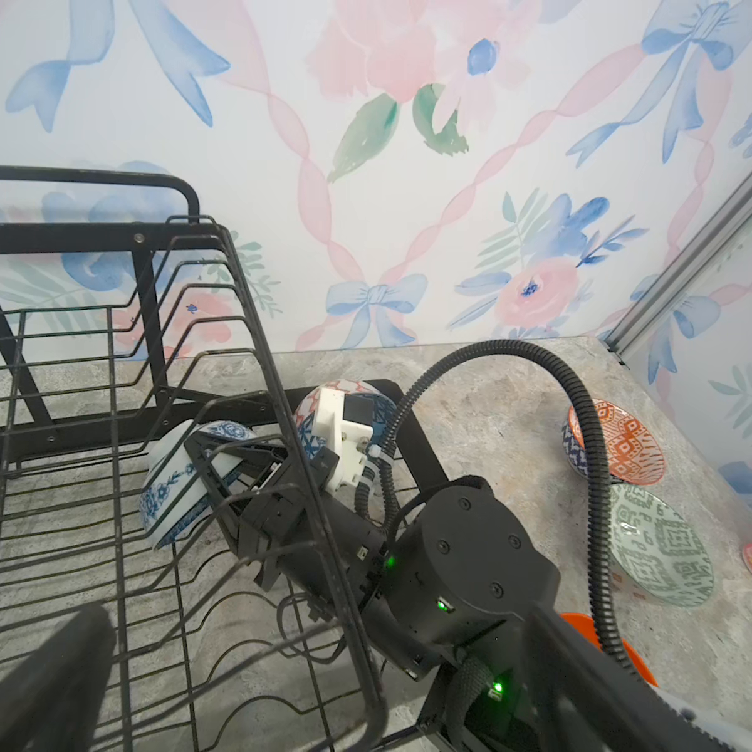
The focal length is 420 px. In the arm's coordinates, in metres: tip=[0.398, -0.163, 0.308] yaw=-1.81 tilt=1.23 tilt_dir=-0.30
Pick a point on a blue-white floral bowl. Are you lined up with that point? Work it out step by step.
Blue-white floral bowl: pixel (174, 496)
Spot straight below the gripper: below the picture
Gap right in the picture ≈ -0.068 m
Gap up in the picture ≈ 0.130 m
Picture right, in the arm's axes = (cos(yaw), sin(yaw)) = (cos(-1.81), sin(-1.81)) = (-0.237, -0.972)
Picture up, in the arm's axes = (-sin(yaw), cos(yaw)) = (0.972, -0.237)
Move = gap right × picture right + gap up × picture up = -0.068 × (-0.237, -0.972) + 0.130 × (0.972, -0.237) = (0.142, 0.035) m
New position = tip + move = (0.398, -0.163) + (0.142, 0.035) = (0.540, -0.128) m
Distance to move = √(0.142² + 0.035²) = 0.146 m
Lined up (within 0.02 m)? 0.146 ≥ 0.02, so no
